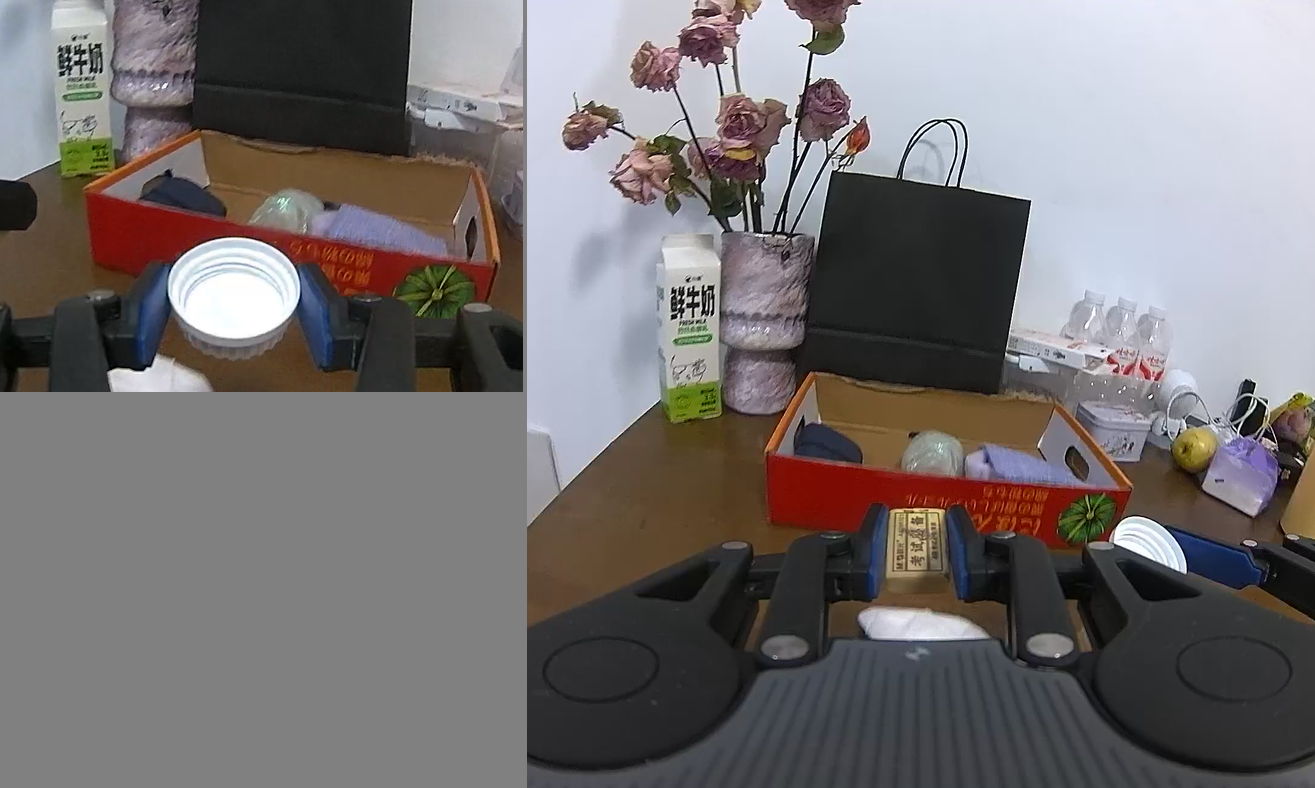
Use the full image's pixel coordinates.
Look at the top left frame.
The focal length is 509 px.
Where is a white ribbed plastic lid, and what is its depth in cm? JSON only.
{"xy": [234, 291], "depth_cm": 13.4}
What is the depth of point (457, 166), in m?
0.509
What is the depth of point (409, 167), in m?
0.530
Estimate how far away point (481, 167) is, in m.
0.525
